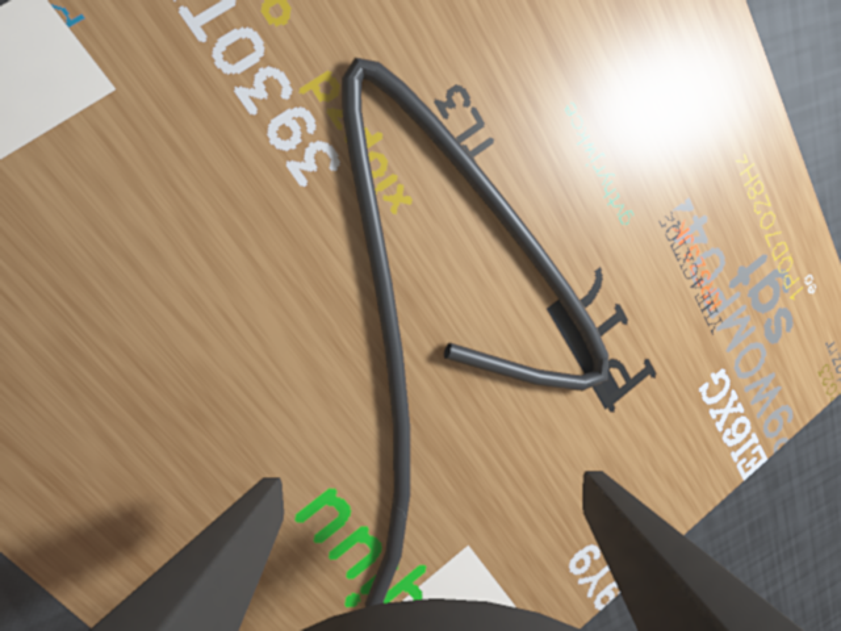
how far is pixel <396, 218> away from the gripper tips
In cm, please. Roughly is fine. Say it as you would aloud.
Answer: nine centimetres
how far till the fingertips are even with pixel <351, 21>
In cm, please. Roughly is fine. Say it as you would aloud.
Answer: four centimetres
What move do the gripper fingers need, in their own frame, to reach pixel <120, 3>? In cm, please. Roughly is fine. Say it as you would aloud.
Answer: left: nine centimetres / up: thirteen centimetres / forward: two centimetres
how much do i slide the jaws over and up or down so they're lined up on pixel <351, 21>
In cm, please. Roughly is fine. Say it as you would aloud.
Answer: left: two centimetres / up: fourteen centimetres
